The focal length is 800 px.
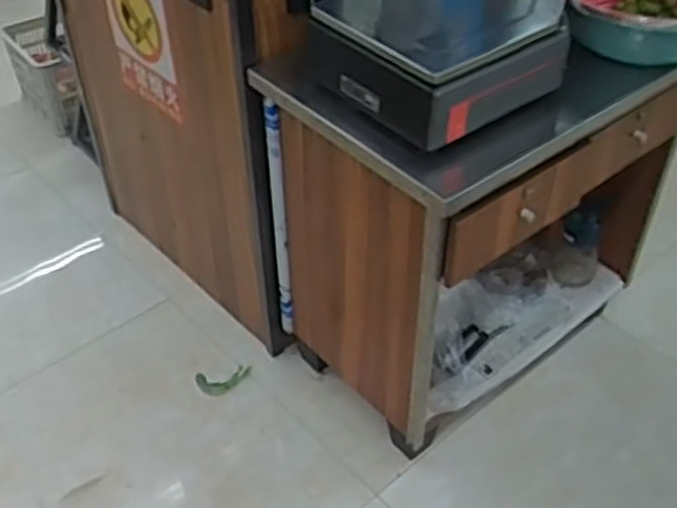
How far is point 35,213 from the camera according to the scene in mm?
2209

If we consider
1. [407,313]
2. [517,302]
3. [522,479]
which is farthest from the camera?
[517,302]

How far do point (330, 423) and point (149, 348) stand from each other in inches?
17.55

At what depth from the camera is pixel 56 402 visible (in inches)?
70.07

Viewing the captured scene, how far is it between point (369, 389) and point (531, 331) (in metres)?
0.408

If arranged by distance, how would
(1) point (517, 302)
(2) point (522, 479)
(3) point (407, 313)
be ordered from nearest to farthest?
(3) point (407, 313) < (2) point (522, 479) < (1) point (517, 302)

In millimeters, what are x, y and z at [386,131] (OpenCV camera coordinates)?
(75, -189, 1238)

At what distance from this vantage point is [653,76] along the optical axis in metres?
1.302

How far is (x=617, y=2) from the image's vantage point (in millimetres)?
1438

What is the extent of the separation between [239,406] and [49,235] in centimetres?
72.1

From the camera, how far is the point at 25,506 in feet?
5.402

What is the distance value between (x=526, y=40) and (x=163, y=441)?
111.8 centimetres

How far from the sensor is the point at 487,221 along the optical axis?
125.8cm

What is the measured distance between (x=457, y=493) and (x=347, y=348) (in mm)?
379

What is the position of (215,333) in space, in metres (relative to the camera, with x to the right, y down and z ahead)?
(-0.297, 0.192, 1.944)

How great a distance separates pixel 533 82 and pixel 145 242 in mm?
1275

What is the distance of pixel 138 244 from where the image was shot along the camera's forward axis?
2.188m

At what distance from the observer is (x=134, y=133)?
6.265 feet

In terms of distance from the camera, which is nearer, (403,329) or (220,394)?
(403,329)

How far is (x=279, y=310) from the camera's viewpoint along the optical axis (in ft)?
5.891

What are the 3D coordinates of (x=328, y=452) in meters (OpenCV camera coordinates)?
(-0.023, 0.433, 1.731)

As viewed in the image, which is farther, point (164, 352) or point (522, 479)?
point (164, 352)
